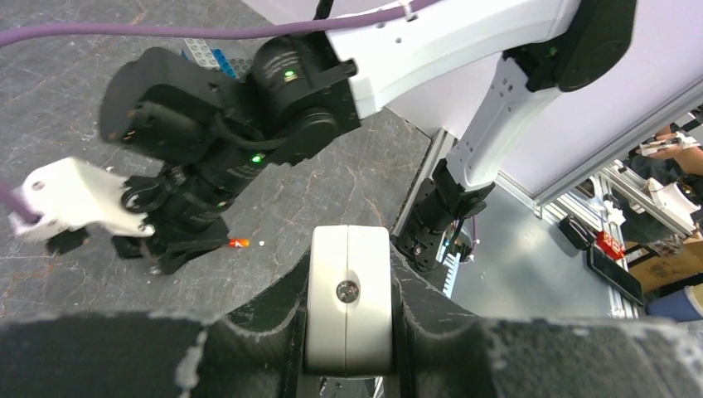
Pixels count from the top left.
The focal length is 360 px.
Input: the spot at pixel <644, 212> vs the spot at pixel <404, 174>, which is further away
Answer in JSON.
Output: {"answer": "spot at pixel <644, 212>"}
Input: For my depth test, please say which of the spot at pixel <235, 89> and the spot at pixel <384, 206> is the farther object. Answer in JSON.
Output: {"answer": "spot at pixel <384, 206>"}
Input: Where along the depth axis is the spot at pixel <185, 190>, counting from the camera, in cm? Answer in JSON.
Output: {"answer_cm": 28.3}
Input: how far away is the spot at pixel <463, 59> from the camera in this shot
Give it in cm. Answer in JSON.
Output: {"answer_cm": 27.2}
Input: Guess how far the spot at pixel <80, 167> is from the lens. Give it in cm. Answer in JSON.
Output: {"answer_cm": 25.2}
